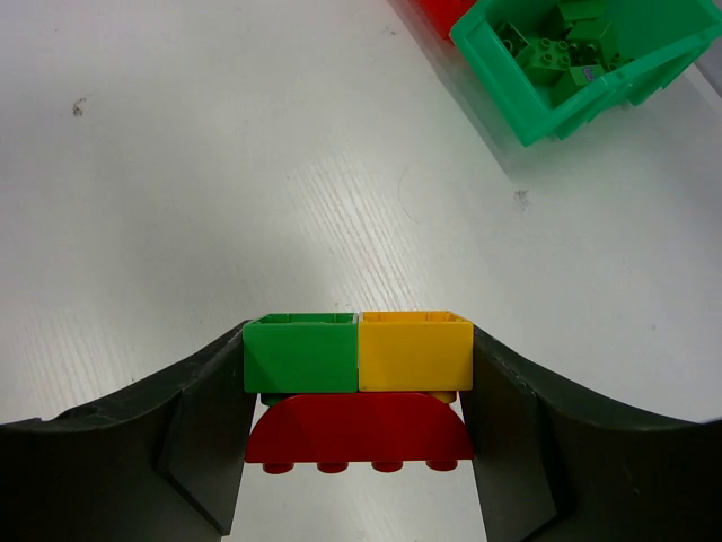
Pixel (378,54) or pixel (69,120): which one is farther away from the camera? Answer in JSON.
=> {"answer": "pixel (378,54)"}
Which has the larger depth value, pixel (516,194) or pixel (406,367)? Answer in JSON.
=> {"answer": "pixel (516,194)"}
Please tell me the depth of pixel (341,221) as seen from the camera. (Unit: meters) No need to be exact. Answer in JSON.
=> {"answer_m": 0.33}
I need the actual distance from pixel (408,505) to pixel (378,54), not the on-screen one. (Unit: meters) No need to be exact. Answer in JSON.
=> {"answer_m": 0.36}
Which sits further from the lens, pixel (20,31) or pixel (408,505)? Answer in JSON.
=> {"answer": "pixel (20,31)"}
